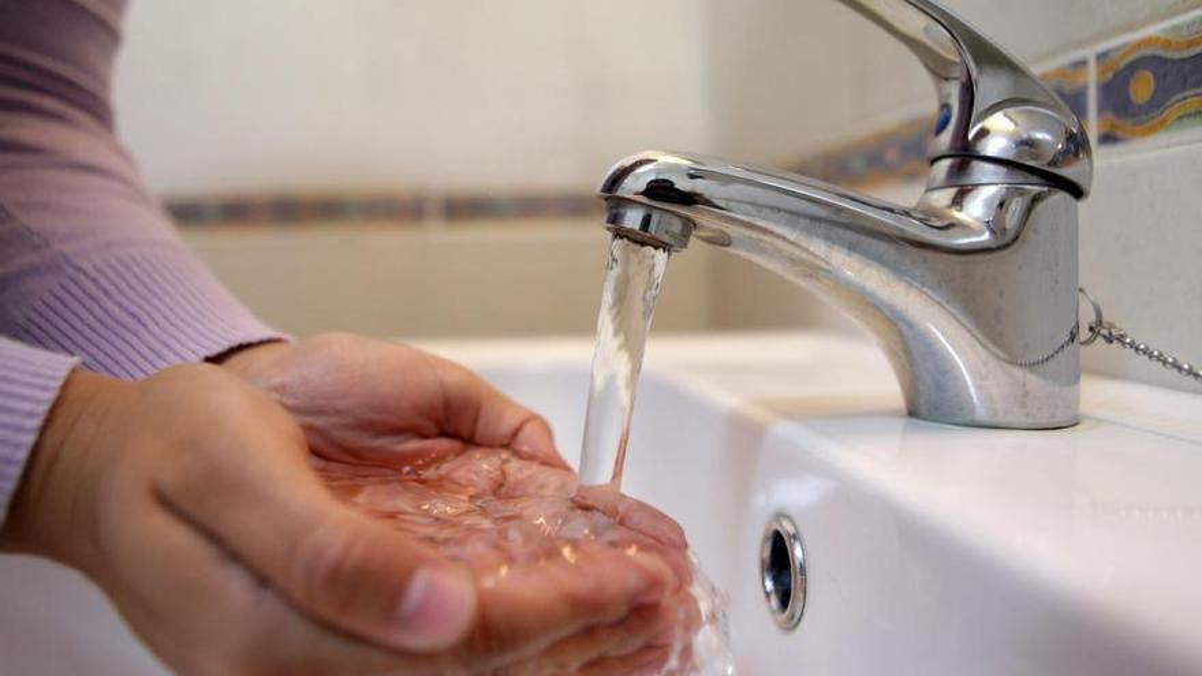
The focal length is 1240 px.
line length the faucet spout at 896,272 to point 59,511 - 0.221 metres
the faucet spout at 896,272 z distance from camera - 0.336 metres
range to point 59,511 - 0.296 metres
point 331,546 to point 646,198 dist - 0.121 metres
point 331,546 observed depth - 0.256 metres
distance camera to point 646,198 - 0.319 metres
